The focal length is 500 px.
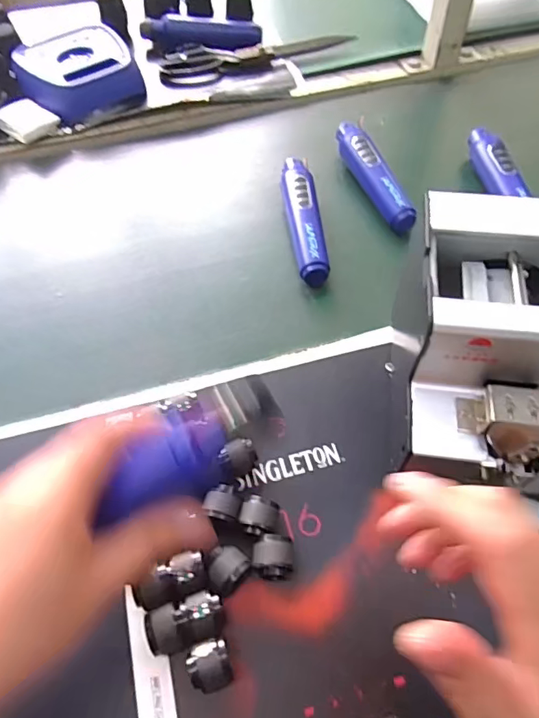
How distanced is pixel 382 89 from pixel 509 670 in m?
0.72

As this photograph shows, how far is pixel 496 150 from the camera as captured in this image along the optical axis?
0.57 metres

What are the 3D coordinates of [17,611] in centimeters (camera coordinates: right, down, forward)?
(-11.2, 11.2, 22.2)

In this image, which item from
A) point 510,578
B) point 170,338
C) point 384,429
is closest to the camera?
point 510,578

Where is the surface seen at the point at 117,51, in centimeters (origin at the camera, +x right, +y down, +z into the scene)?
(-21.0, -42.4, 69.1)

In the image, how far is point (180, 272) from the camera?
0.54m

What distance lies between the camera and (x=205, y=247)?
56.7 centimetres

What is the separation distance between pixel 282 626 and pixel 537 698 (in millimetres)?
198

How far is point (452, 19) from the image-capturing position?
26.06 inches

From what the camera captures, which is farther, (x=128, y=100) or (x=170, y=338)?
(x=128, y=100)

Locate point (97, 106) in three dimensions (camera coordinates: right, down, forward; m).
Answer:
(-0.239, -0.351, 0.694)

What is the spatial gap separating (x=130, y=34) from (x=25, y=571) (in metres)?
0.83

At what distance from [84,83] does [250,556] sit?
0.64m

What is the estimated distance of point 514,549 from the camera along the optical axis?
0.607 ft

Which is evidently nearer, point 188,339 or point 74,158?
point 188,339

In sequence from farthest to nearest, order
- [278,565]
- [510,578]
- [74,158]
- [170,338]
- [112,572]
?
[74,158], [170,338], [278,565], [112,572], [510,578]

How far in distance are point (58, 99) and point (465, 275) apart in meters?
0.60

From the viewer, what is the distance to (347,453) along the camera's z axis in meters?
0.41

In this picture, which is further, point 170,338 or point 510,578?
point 170,338

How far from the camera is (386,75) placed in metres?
0.71

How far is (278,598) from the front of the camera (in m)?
0.35

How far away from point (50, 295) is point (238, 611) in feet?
1.19

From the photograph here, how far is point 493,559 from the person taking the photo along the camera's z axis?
0.19 meters
